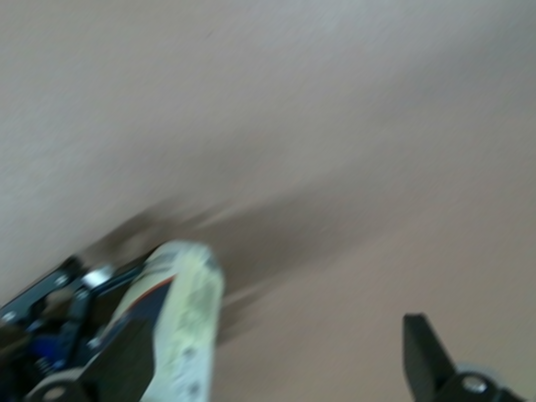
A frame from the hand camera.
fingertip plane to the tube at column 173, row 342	9 cm
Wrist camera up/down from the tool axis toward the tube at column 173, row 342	Down
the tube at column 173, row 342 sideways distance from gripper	7 cm to the left
